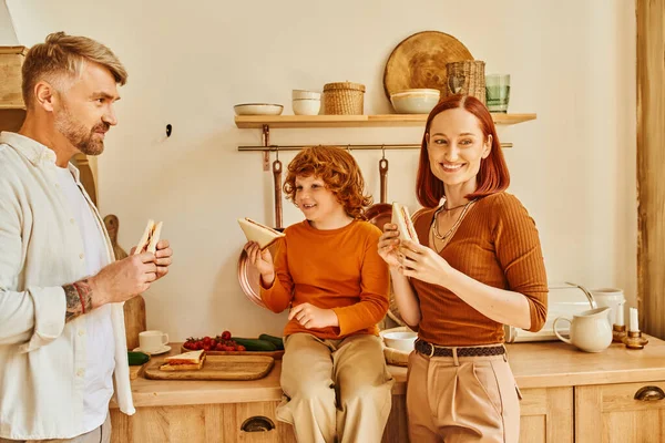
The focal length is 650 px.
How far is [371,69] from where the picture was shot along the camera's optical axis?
2.59m

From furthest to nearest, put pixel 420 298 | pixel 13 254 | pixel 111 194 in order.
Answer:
pixel 111 194 → pixel 420 298 → pixel 13 254

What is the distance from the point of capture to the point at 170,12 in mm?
2498

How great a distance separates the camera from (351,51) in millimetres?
2578

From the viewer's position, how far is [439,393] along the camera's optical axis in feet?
5.51

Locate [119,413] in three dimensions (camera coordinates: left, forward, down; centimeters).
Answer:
(66, 200, 59)

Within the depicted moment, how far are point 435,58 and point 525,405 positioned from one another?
1347mm

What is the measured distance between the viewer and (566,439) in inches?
83.0

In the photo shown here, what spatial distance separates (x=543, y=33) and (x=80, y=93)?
1.85 meters

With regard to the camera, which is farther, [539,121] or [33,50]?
[539,121]

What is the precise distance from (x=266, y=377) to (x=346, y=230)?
0.54m

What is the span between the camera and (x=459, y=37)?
2.61m

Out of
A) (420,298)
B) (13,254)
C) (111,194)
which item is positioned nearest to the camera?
(13,254)

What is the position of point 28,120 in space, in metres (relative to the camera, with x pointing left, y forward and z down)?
(0.76, 1.63, -0.25)

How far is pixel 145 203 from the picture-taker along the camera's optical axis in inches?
99.9

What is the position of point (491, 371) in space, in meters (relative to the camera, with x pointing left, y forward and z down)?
(-0.40, 1.64, 0.38)

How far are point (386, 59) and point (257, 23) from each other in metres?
0.52

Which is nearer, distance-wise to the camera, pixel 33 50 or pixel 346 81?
pixel 33 50

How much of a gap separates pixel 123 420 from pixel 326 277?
0.76 meters

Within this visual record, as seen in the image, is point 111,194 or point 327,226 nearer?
point 327,226

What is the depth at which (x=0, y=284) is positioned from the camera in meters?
1.44

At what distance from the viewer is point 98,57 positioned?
164cm

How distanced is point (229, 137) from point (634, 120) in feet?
5.44
